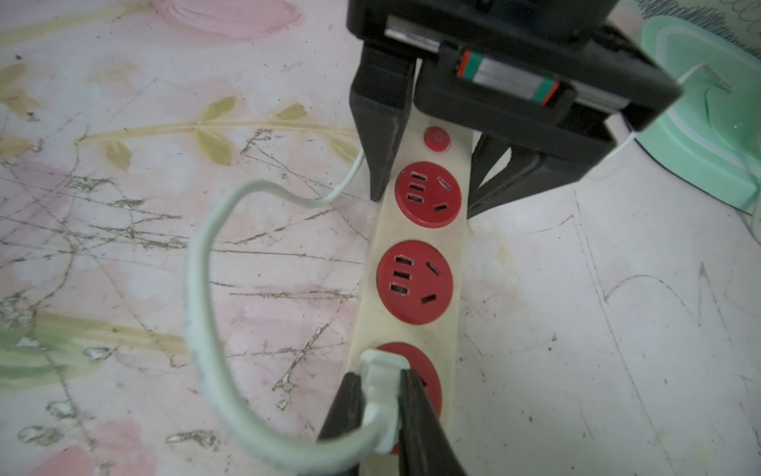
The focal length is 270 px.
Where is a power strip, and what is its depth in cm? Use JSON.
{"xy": [426, 146], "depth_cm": 15.4}
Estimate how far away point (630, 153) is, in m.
0.234
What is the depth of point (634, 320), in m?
0.178
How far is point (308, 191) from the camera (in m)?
0.174
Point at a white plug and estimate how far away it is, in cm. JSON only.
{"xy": [381, 365], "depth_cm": 9.3}
